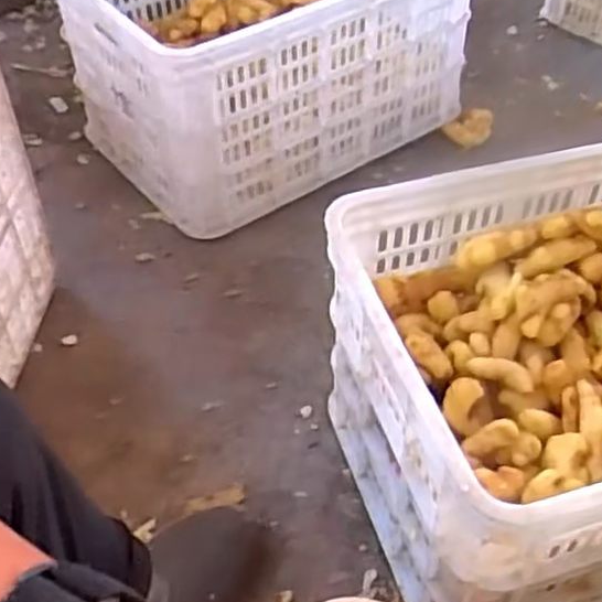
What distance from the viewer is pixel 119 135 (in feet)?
3.842

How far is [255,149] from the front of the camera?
1074 millimetres

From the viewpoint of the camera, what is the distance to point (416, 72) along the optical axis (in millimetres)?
1191

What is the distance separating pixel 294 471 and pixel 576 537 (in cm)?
36.2

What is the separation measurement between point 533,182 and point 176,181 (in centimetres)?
50.5

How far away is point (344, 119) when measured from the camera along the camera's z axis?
3.775 ft

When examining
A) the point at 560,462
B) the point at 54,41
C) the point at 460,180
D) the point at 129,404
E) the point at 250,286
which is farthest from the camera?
the point at 54,41

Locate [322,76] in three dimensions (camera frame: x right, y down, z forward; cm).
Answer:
(2.9, -30.0, 107.1)

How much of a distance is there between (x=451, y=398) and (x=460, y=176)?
211mm

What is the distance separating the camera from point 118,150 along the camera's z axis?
1.204 m

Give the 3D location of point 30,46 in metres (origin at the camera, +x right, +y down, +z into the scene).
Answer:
(-0.478, -0.453, 1.482)

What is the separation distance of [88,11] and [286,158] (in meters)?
0.307

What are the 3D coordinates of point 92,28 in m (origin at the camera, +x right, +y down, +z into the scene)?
(-0.267, -0.352, 1.065)

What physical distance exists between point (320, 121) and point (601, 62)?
2.296 ft

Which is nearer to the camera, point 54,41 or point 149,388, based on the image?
point 149,388

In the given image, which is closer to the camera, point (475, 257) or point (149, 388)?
point (475, 257)

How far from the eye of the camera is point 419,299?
81.9 cm

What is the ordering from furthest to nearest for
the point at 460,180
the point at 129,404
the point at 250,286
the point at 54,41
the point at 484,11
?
the point at 484,11 → the point at 54,41 → the point at 250,286 → the point at 129,404 → the point at 460,180

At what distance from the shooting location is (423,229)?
781mm

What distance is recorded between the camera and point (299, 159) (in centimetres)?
114.1

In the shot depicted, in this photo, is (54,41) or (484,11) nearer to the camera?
(54,41)

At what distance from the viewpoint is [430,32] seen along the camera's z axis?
115.6 cm

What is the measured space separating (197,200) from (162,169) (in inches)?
2.77
